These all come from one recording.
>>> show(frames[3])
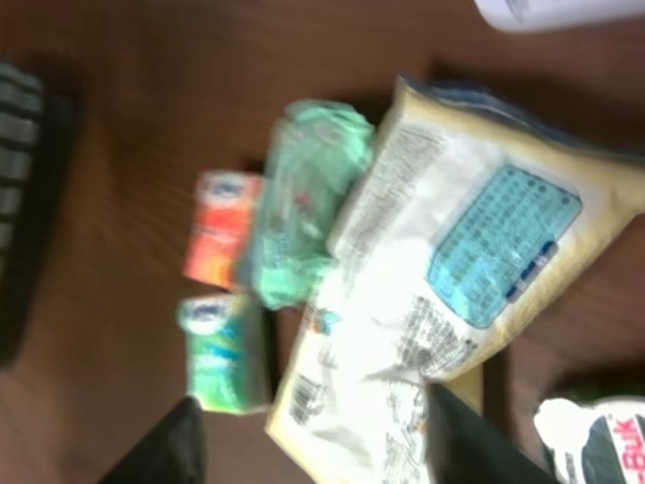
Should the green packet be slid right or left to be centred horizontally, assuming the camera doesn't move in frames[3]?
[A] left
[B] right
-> B
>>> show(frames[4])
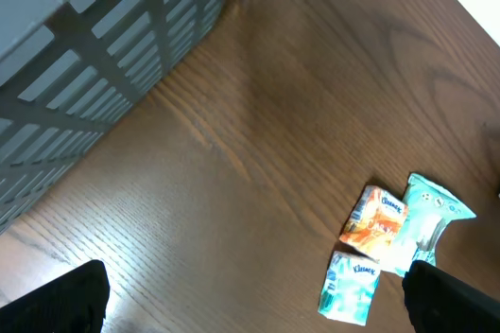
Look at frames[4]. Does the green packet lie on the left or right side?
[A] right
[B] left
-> A
